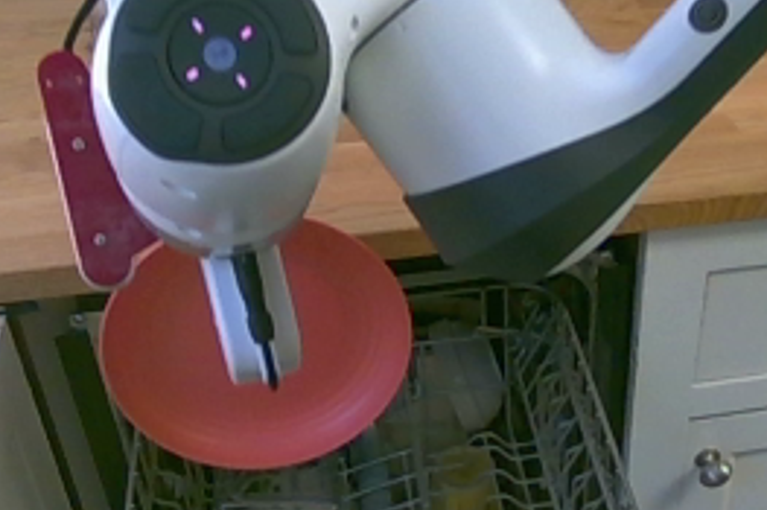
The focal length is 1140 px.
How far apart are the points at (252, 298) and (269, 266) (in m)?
0.025
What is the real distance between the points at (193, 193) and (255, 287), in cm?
13.0
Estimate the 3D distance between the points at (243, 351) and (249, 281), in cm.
3.8
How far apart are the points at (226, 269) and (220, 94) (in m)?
0.178
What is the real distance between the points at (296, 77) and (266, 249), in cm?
18.1
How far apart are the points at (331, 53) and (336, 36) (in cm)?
0.7
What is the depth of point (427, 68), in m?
0.416
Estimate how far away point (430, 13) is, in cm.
41.2
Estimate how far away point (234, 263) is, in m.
0.517
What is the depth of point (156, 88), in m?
0.361
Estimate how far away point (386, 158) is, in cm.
44.7
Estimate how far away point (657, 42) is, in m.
0.421
